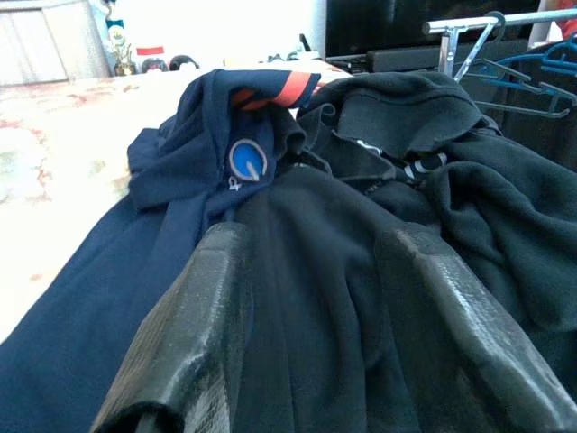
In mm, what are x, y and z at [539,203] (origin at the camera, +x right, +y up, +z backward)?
(154, 9, -225)

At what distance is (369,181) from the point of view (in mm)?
270

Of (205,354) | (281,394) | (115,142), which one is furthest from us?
(115,142)

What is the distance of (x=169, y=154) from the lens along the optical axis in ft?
0.79

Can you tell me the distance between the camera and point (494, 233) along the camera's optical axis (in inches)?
8.51

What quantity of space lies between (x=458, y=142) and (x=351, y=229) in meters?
0.12

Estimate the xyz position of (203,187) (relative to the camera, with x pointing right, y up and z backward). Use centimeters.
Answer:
(-5.8, 2.0, -24.3)

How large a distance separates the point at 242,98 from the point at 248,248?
0.15 metres

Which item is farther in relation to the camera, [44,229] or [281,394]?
[44,229]

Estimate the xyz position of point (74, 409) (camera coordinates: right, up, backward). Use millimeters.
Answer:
(-86, -76, -145)

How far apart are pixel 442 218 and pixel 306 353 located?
0.13 m

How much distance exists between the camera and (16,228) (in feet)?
1.01

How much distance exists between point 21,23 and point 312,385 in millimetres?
975

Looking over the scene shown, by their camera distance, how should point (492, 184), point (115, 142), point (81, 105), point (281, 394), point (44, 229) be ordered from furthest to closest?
point (81, 105) → point (115, 142) → point (44, 229) → point (492, 184) → point (281, 394)

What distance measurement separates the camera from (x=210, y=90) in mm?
210

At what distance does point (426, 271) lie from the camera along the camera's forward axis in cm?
7.0

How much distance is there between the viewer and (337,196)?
22.7 cm

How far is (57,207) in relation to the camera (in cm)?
33.4

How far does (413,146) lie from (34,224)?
32.2 centimetres

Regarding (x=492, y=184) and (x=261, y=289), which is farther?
(x=492, y=184)

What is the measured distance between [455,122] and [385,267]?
0.726ft

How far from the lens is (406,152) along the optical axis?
0.933 ft

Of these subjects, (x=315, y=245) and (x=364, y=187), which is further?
(x=364, y=187)
